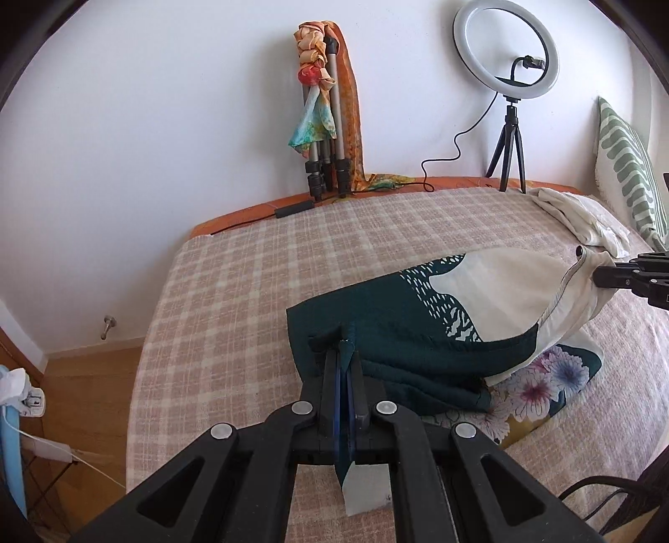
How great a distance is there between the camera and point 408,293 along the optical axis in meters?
0.231

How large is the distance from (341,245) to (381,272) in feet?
0.247

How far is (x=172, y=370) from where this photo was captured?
8.83 inches

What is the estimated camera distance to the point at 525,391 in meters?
0.158

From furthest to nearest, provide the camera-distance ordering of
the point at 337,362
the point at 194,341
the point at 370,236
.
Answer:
the point at 370,236 > the point at 194,341 > the point at 337,362

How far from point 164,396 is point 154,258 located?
431 mm

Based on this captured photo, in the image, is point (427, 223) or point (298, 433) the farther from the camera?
point (427, 223)

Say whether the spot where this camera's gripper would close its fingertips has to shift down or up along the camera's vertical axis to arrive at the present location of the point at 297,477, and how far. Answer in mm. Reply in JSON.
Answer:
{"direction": "down", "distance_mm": 103}

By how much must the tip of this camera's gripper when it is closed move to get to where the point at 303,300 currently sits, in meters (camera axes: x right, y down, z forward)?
(-0.036, -0.021, 0.145)

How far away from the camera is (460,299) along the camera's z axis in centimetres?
22.4

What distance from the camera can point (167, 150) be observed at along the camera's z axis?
0.352 meters

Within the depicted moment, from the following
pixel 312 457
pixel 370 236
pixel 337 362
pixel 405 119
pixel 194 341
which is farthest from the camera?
pixel 405 119

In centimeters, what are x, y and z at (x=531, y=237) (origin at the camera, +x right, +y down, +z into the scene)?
(31.1, -8.2, 31.9)

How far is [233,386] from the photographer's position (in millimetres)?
209

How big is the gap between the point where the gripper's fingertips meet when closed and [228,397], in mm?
136

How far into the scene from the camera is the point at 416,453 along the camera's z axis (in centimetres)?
5.6

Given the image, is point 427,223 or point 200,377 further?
point 427,223

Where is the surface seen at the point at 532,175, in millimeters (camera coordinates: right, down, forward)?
(570, -330, 535)

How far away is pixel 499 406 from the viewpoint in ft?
0.510

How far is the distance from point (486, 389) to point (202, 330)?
285 mm

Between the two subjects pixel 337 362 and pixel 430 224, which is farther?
pixel 430 224

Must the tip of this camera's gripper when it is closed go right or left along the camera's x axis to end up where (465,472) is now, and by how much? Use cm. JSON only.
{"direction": "right", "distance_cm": 3.4}

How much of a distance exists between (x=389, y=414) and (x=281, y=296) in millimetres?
225

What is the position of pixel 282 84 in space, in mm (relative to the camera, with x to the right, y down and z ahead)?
(-94, -350, 330)

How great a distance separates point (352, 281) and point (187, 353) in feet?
0.662

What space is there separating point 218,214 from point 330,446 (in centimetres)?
51.5

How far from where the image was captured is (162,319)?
0.921 ft
